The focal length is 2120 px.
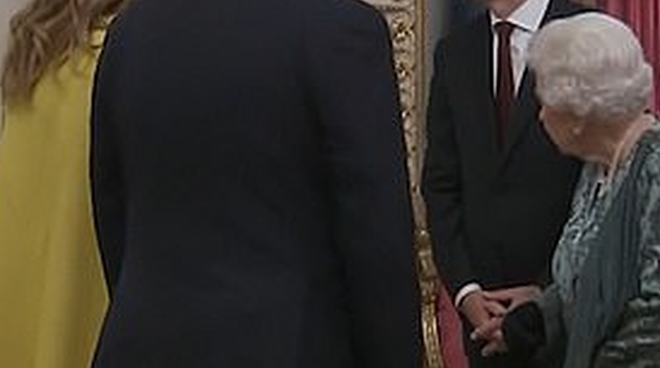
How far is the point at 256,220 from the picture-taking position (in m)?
2.99

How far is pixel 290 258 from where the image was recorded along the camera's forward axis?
9.86 feet

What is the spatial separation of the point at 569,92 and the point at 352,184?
0.83m

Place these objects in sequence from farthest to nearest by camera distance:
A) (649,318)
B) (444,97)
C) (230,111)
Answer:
(444,97) > (649,318) > (230,111)

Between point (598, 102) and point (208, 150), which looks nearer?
point (208, 150)

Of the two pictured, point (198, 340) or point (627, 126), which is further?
point (627, 126)

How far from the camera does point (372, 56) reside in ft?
9.88

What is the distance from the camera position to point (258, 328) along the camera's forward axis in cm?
299

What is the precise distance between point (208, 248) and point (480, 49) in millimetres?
1346

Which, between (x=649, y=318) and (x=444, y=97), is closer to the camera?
(x=649, y=318)

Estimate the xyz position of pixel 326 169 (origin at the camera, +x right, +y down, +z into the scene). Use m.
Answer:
(-0.01, -0.02, 3.02)

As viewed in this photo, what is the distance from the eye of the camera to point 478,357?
4039 mm

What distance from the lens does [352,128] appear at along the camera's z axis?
9.73 ft

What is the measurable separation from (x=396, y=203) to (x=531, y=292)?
1053 millimetres

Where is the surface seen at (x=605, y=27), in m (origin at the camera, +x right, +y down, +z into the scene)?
(0.49, -0.28, 3.73)

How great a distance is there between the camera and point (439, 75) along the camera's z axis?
4.29m

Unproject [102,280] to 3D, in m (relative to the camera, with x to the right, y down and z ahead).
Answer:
(-0.40, 0.17, 3.71)

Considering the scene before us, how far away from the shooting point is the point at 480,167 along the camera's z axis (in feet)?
13.6

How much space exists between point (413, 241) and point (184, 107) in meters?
0.38

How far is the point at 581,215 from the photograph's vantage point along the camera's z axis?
3.80 metres

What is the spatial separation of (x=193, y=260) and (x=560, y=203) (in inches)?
47.1

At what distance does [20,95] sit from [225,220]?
857 mm

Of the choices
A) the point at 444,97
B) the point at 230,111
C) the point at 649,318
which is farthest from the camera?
the point at 444,97
